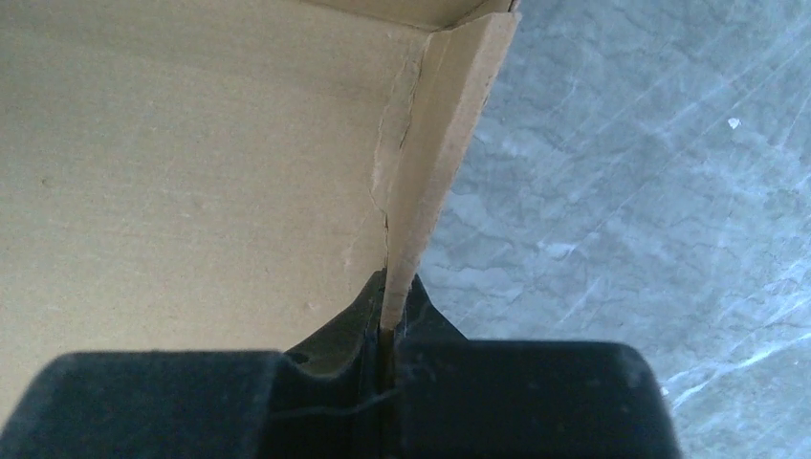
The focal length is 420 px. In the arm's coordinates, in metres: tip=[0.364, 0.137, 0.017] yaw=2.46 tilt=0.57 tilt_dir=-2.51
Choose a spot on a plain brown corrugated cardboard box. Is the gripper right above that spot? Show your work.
Plain brown corrugated cardboard box: at (229, 131)
Where the gripper would land: (394, 271)
Error right in the picture ≈ -0.051 m
Error up in the picture ≈ 0.052 m
Picture right, in the arm's axes = (cos(yaw), sin(yaw)) = (cos(2.46), sin(2.46)) = (-0.777, 0.630)
Picture up, in the arm's axes = (-sin(yaw), cos(yaw)) = (-0.630, -0.777)
Move = error right × picture right + error up × picture up = -0.051 × (-0.777, 0.630) + 0.052 × (-0.630, -0.777) = (0.007, -0.073) m
Goal = tip + move = (0.364, 0.137) + (0.007, -0.073) = (0.371, 0.064) m
Distance to move = √(0.007² + (-0.073)²) = 0.073 m
Lined up (within 0.02 m)? 0.073 ≥ 0.02, so no
